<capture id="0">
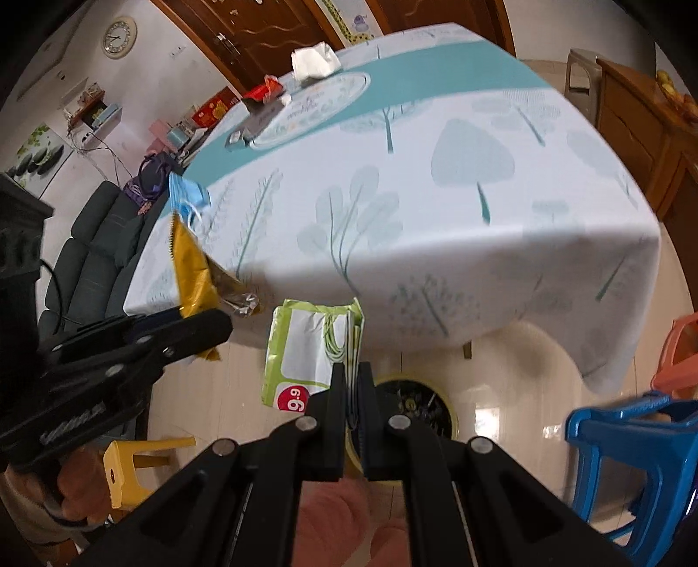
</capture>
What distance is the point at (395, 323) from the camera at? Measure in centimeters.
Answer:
about 21.4 cm
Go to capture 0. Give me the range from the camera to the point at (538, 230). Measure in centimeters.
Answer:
about 11.3 cm
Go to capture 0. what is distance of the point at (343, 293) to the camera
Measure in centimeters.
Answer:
about 18.1 cm
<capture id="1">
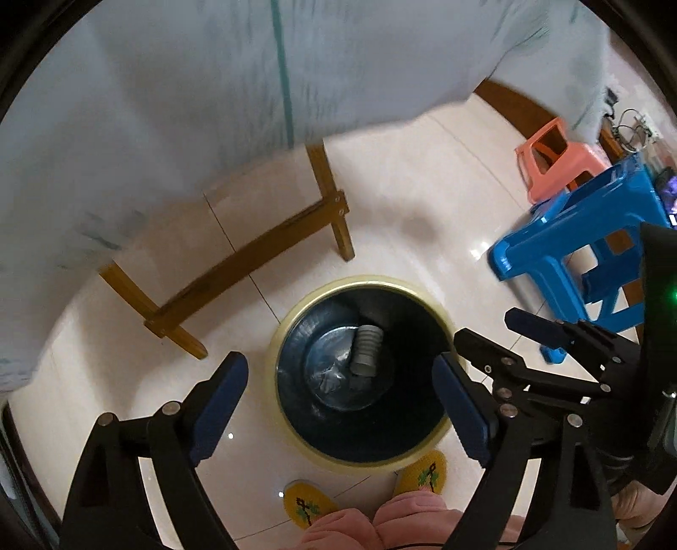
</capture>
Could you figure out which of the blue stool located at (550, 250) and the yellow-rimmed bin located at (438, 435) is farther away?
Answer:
the blue stool
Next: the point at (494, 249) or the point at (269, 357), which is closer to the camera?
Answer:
the point at (269, 357)
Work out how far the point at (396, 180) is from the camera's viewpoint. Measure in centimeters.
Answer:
about 64.0 cm
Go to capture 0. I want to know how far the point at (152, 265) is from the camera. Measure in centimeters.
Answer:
about 33.4 cm
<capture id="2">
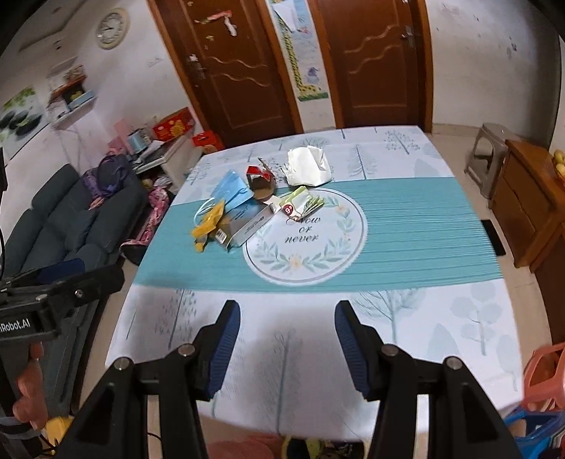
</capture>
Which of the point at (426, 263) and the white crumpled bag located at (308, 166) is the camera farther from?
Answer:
the white crumpled bag located at (308, 166)
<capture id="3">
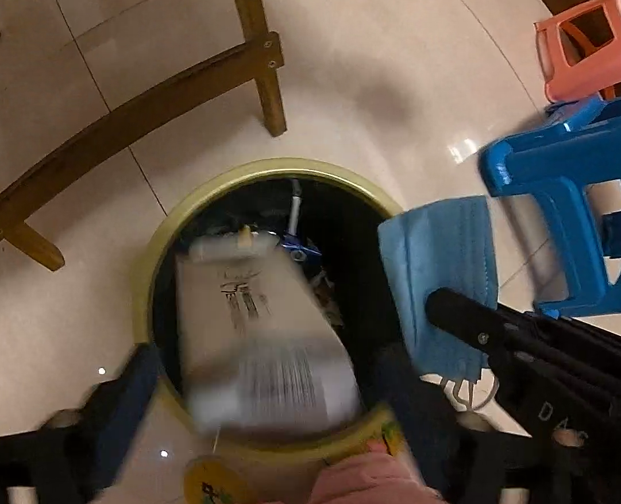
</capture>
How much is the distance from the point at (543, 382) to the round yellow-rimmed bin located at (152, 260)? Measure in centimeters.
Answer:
about 23.5 cm
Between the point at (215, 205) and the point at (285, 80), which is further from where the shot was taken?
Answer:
the point at (285, 80)
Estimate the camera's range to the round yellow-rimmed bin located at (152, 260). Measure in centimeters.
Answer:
about 23.1 cm
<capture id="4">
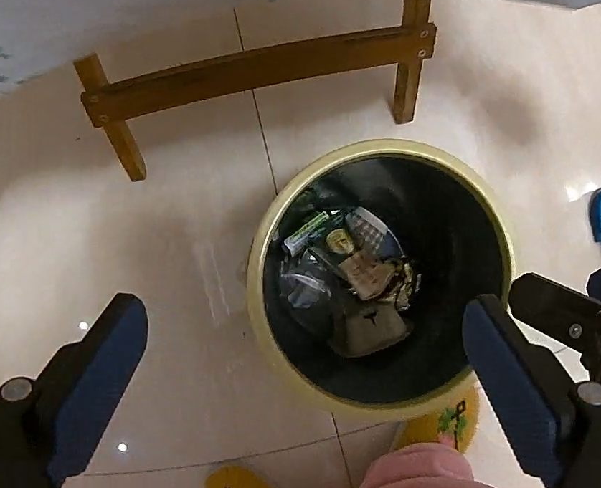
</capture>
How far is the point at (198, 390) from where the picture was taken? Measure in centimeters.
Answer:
about 58.3 cm
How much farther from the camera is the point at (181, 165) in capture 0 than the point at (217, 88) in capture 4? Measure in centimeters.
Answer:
108.7 cm
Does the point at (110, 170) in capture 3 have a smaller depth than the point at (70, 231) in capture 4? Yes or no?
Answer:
yes
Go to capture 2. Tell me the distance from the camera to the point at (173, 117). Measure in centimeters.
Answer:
about 168.4 cm
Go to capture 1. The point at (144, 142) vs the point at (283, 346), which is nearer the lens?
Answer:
the point at (144, 142)
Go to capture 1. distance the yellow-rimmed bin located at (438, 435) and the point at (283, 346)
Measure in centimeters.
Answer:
about 21.2 cm
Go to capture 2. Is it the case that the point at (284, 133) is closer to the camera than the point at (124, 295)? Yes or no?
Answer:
no
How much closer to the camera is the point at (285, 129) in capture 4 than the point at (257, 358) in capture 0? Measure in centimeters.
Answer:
42.7 cm
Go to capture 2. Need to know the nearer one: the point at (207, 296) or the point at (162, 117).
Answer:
the point at (207, 296)
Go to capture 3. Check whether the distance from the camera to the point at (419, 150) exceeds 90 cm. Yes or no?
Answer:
no
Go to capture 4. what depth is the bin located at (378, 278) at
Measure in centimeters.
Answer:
about 53.8 cm
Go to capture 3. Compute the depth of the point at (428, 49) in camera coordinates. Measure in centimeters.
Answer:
about 57.7 cm
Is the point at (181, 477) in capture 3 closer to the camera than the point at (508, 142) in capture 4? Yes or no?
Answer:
yes
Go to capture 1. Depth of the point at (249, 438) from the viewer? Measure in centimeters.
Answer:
about 45.9 cm
